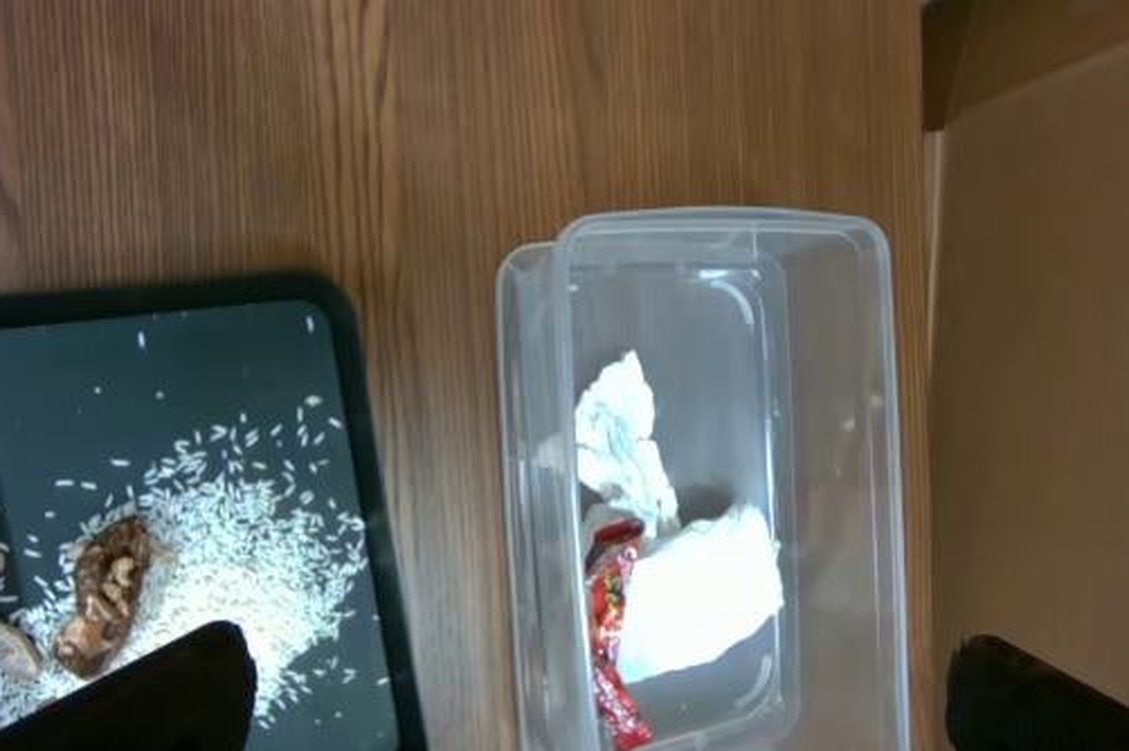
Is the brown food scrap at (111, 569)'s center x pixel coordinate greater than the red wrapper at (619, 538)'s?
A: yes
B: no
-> B: no
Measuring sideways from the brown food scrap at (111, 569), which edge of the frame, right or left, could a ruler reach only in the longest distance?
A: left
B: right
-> B: right
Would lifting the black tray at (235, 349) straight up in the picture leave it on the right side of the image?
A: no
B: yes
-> A: no
